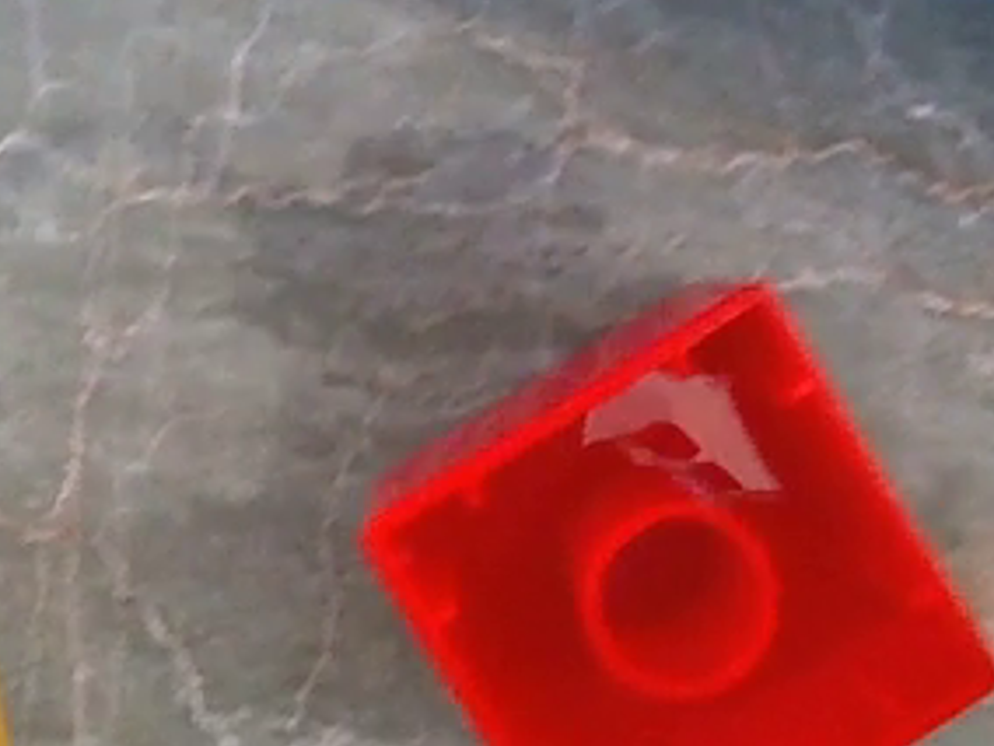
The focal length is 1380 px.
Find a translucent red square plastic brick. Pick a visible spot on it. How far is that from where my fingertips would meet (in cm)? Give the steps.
Where the fingertips would meet: at (518, 712), depth ≈ 9.4 cm
Translucent red square plastic brick: at (663, 569), depth ≈ 9.7 cm
Ahead = object depth - fingertip depth = 9.7 - 9.4 = 0.3 cm
Right of the fingertips ≈ 1.0 cm
Down from the fingertips ≈ -0.9 cm
Straight-line distance = √(ahead² + right² + down²) = √(0.3² + 1.0² + (-0.9)²) = 1.4 cm
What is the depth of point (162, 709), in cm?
11.1
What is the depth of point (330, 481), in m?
0.112
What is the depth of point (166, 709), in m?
0.111
